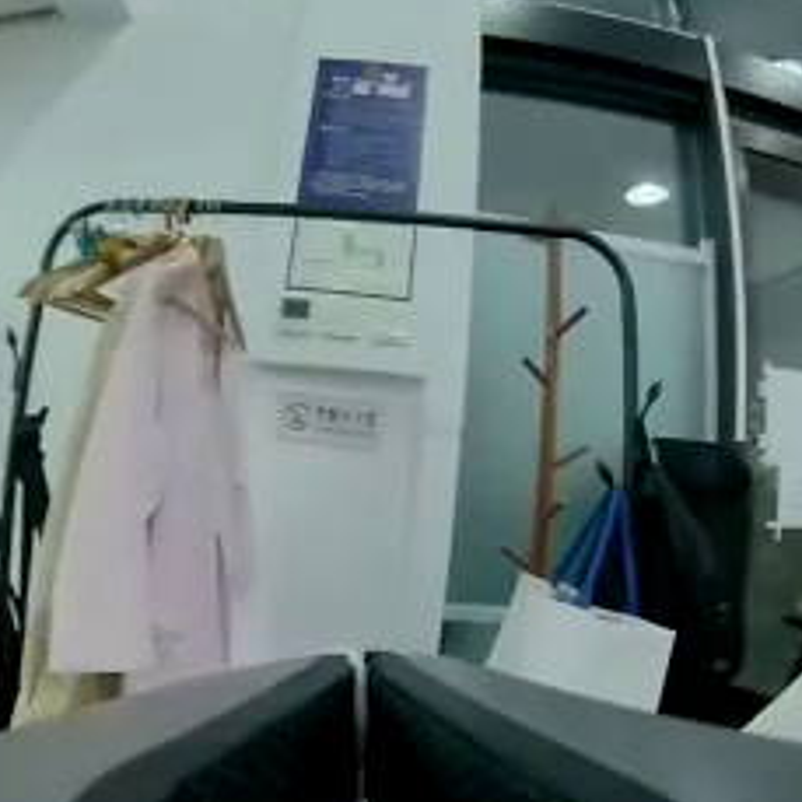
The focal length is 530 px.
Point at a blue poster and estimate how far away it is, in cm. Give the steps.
Location: (365, 127)
Edges: (310, 131), (422, 141)
Size in the image = sqrt((422 - 310)^2 + (141 - 131)^2) = 112 px
True size ≈ 28.9 cm
Depth = focal length * true size / size in the image = 530 * 28.9 / 112 = 136.8 cm
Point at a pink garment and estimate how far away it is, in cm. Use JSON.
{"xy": [155, 558], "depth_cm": 64.5}
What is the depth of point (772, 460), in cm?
154.7
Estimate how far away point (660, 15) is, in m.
1.863
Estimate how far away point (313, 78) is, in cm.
130.3
